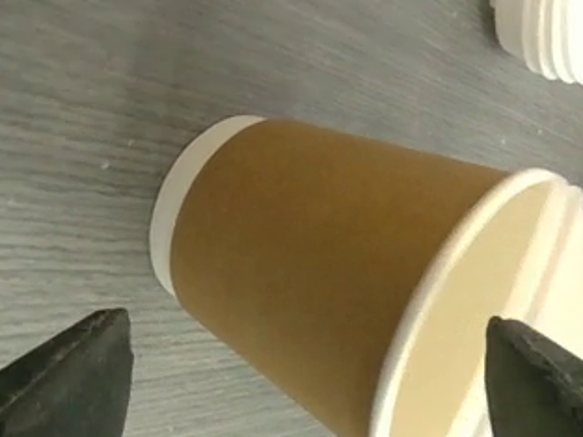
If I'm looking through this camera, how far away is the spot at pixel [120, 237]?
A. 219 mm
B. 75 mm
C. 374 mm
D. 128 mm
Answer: A
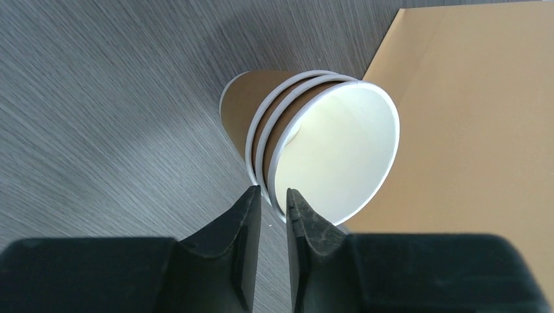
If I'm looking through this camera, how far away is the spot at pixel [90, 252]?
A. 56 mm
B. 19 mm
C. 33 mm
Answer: C
